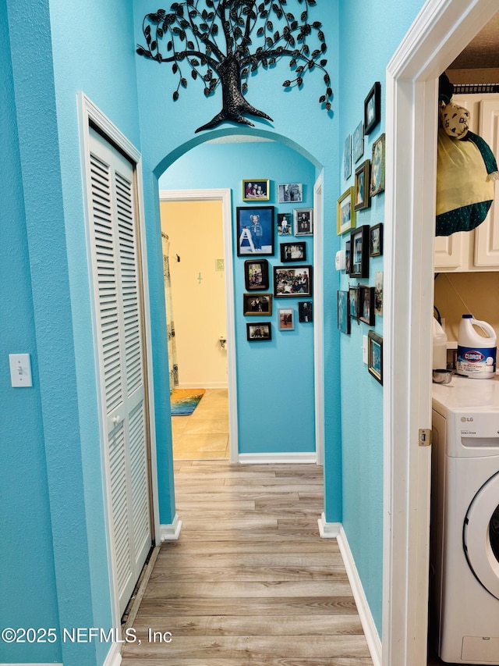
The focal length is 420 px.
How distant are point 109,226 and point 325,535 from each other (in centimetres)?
199

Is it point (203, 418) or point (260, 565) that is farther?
point (203, 418)

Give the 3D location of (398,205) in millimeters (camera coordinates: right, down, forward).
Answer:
(448, -381, 1260)

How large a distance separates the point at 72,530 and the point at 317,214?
7.98ft

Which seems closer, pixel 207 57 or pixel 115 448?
pixel 115 448

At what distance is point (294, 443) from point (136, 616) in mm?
1794

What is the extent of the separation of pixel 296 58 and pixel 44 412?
1.99 m

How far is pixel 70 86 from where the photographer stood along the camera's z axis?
1.35m

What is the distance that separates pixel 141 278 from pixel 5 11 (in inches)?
46.4

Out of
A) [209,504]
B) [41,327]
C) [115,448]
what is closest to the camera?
[41,327]

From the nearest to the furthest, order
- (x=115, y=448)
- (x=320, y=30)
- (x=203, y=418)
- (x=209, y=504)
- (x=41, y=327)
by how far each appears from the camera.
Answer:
(x=41, y=327), (x=115, y=448), (x=320, y=30), (x=209, y=504), (x=203, y=418)

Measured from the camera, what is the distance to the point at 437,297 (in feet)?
6.90

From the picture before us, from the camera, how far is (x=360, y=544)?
188 centimetres

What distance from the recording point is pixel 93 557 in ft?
4.82

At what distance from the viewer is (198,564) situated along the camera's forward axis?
219 centimetres

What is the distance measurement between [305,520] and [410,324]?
1.73m

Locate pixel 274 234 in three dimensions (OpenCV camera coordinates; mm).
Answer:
(187, -749, 3203)

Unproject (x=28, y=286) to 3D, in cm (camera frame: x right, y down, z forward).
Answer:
(-73, -16, 139)

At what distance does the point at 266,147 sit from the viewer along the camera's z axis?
3150 millimetres

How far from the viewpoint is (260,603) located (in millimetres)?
1900

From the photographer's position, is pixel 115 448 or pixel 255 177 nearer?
pixel 115 448

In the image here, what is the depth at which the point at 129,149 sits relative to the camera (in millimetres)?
1967

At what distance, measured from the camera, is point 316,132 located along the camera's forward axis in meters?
2.17
